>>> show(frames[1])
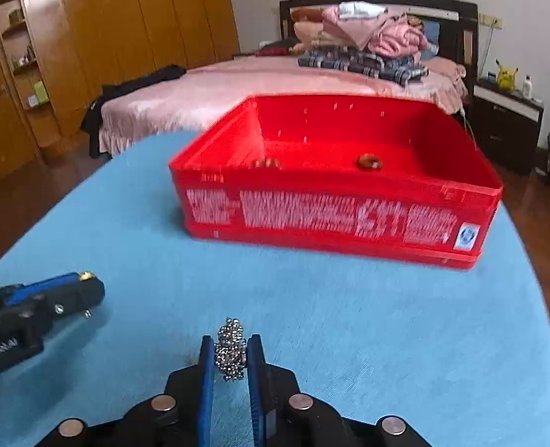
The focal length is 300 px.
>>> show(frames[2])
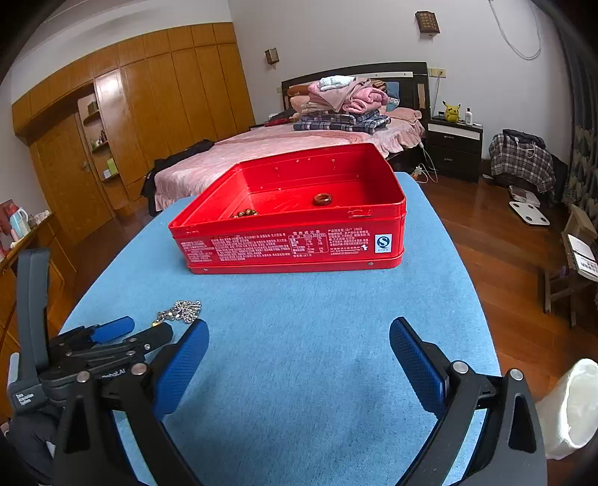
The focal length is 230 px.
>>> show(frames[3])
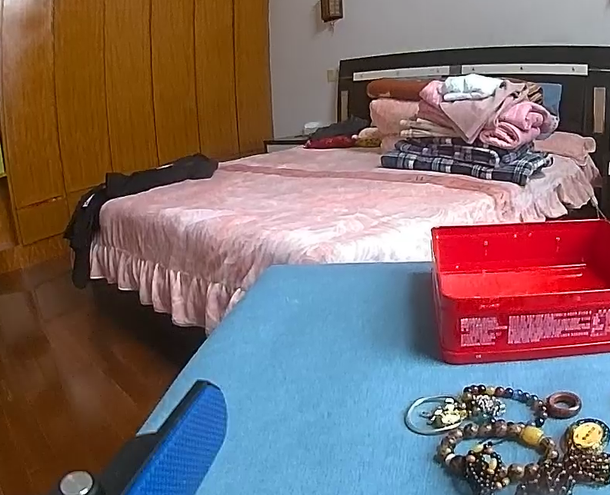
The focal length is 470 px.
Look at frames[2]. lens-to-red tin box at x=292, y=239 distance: 8.0 inches
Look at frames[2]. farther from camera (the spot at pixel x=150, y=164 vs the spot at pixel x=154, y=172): the spot at pixel x=150, y=164
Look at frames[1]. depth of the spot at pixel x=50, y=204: 65.2 inches
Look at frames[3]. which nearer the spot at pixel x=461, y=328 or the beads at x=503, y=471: the beads at x=503, y=471
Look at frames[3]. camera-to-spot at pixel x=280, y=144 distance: 142.1 inches
